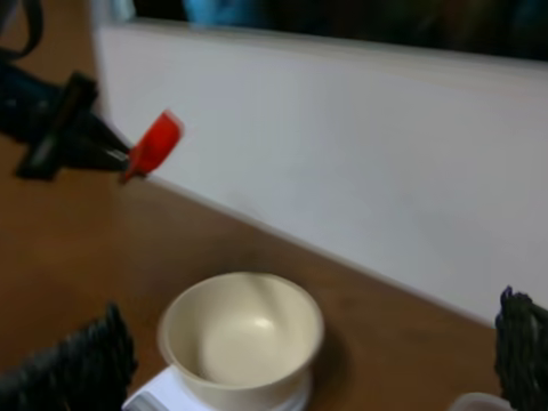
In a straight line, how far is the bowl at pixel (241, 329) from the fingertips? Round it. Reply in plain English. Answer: About 39 centimetres straight-line.
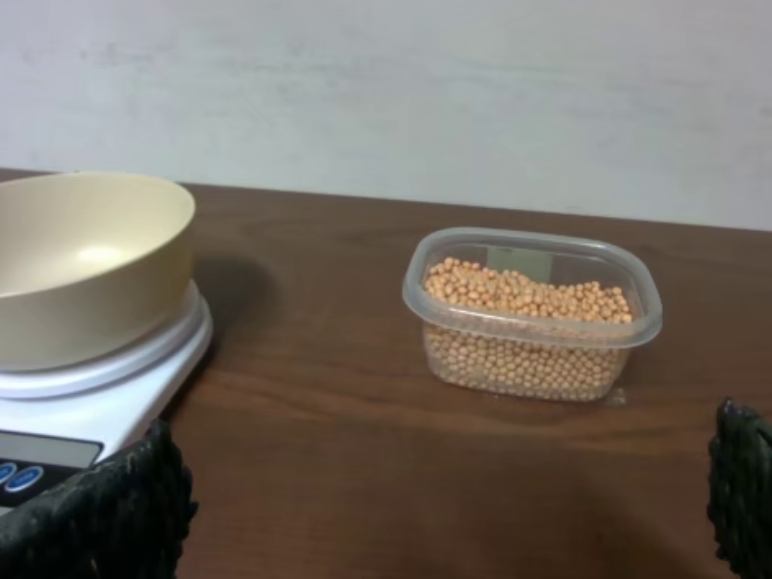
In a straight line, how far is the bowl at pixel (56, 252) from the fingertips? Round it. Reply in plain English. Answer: About 39 centimetres straight-line.
